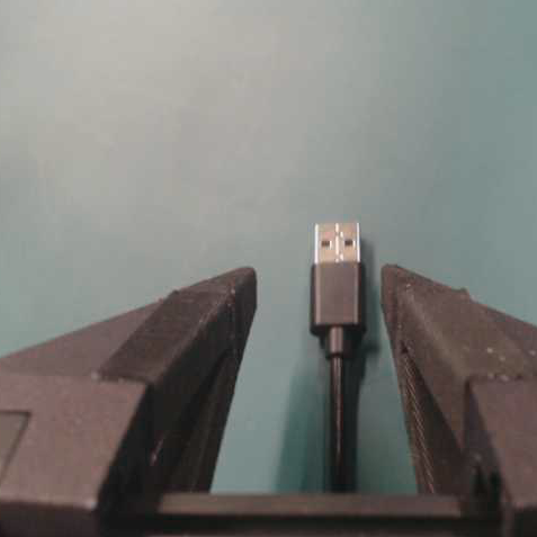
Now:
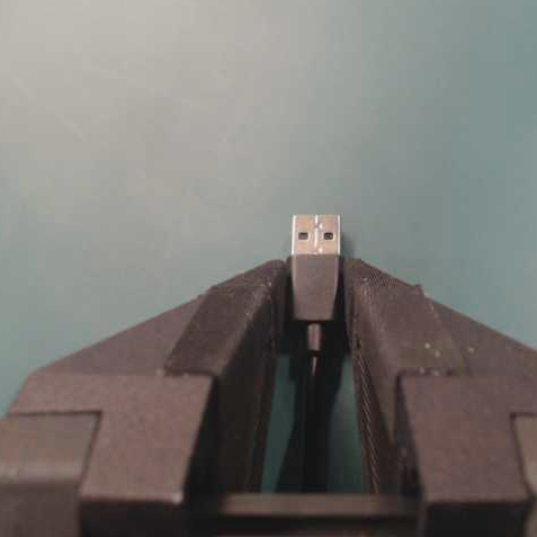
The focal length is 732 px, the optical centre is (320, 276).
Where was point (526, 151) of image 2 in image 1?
[530, 196]
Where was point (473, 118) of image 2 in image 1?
[481, 171]
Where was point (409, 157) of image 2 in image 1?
[427, 208]
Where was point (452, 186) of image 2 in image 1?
[466, 231]
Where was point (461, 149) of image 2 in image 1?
[472, 198]
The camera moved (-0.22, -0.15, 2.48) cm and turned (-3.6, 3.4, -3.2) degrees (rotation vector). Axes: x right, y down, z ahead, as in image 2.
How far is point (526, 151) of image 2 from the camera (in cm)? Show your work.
In image 1: (530, 196)
Lens distortion: small
Corrected for the turn = (530, 196) rotated by (3.6, -3.4, 3.2) degrees = (491, 161)
Shift in x = 491 − 526 = -35 px
Pixels from centre = 491 − 320 = 171 px
Depth = (focal length × move right − pixels from centre × move ahead) ÷ shift = (732 × (-0.22) − 171 × 2.48) ÷ (-35) = (-161.04 − 424.08) ÷ (-35) = -585.12 ÷ (-35) = 16.7 cm
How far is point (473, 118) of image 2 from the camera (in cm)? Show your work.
In image 1: (481, 171)
Lens distortion: small
Corrected for the turn = (481, 171) rotated by (3.6, -3.4, 3.2) degrees = (444, 133)
Shift in x = 444 − 473 = -29 px
Pixels from centre = 444 − 320 = 124 px
Depth = (focal length × move right − pixels from centre × move ahead) ÷ shift = (732 × (-0.22) − 124 × 2.48) ÷ (-29) = (-161.04 − 307.52) ÷ (-29) = -468.56 ÷ (-29) = 16.2 cm
